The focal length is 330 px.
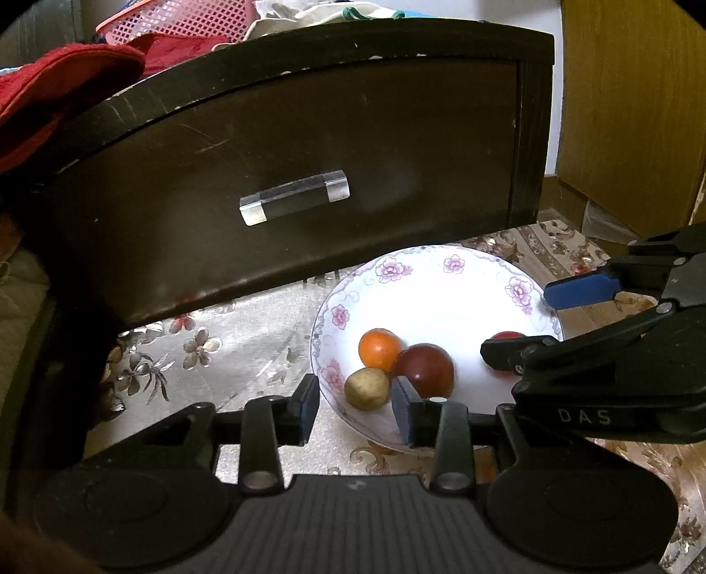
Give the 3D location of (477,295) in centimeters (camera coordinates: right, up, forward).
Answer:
(10.0, 0.9, 25.7)

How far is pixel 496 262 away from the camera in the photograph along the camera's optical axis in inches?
9.86

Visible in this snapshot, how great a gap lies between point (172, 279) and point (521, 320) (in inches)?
12.13

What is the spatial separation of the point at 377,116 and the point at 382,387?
202 millimetres

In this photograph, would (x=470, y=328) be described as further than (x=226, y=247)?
No

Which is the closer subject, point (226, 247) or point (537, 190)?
point (226, 247)

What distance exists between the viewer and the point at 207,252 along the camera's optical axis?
272 millimetres

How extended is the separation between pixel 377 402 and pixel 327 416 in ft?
0.15

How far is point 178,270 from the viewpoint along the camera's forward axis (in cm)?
27.4

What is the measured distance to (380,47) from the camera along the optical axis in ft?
0.61

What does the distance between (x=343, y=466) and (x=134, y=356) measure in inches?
9.30

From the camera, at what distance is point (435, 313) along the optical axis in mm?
258

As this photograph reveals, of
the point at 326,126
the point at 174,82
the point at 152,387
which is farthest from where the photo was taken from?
the point at 152,387

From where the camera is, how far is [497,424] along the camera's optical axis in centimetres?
8.8

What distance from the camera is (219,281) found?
29.6cm

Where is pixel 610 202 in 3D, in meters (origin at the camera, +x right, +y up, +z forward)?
(0.617, 0.252, 0.586)

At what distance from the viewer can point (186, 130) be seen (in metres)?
0.20

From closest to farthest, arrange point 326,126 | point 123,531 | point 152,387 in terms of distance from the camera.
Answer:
point 123,531 → point 326,126 → point 152,387

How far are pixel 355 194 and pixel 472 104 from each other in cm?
13.5

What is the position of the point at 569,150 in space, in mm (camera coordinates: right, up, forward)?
(566, 410, 658)

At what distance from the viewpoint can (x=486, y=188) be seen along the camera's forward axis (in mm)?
299

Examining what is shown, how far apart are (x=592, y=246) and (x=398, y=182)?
22.9cm

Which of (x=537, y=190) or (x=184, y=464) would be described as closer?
(x=184, y=464)
